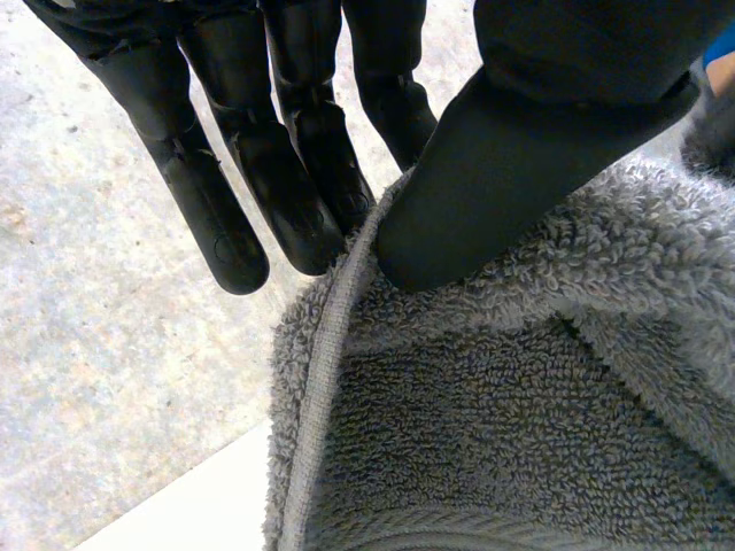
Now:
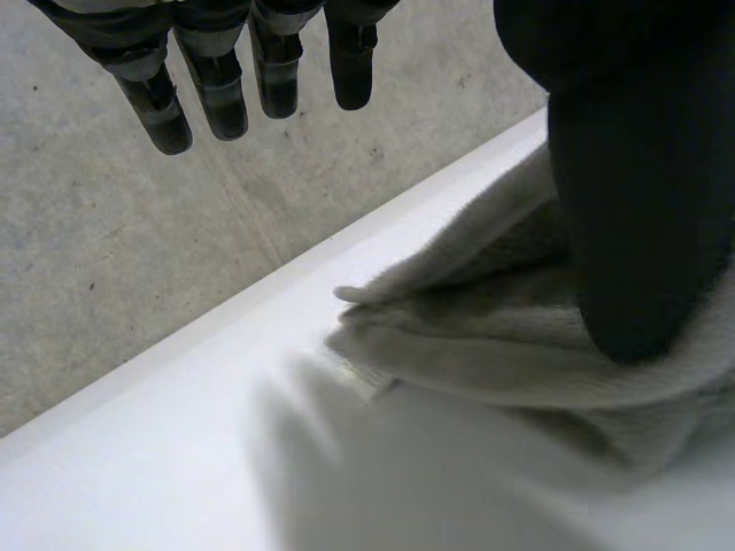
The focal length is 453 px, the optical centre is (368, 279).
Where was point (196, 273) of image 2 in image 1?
[254, 390]
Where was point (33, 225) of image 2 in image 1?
[127, 353]
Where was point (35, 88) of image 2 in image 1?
[137, 243]
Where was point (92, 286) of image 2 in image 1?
[169, 403]
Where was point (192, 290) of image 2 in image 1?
[250, 405]
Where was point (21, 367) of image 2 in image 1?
[106, 476]
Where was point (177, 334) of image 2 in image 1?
[237, 445]
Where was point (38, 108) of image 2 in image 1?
[139, 259]
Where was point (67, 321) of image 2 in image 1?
[146, 435]
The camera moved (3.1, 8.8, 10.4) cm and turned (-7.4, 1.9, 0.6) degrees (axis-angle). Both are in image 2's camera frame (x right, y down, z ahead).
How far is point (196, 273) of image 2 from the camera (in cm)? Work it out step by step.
Same point in image 1: (254, 390)
Lens distortion: small
With the camera's turn undone = (254, 390) rotated by (7.4, -1.9, -0.6) degrees = (242, 331)
Parallax in y = 331 − 273 = 58 px
Pixels from centre = 331 − 279 = 52 px
Depth = (focal length × move down − pixels from centre × move ahead) / parallax = (453 × 8.8 − 52 × 10.4) / 58 = (3986.4 − 540.8) / 58 = 3445.6 / 58 = 59.4 cm
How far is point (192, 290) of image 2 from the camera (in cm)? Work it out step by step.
Same point in image 1: (250, 405)
Lens distortion: small
With the camera's turn undone = (250, 405) rotated by (7.4, -1.9, -0.6) degrees = (238, 346)
Parallax in y = 346 − 290 = 56 px
Pixels from centre = 346 − 279 = 67 px
Depth = (focal length × move down − pixels from centre × move ahead) / parallax = (453 × 8.8 − 67 × 10.4) / 56 = (3986.4 − 696.8) / 56 = 3289.6 / 56 = 58.7 cm
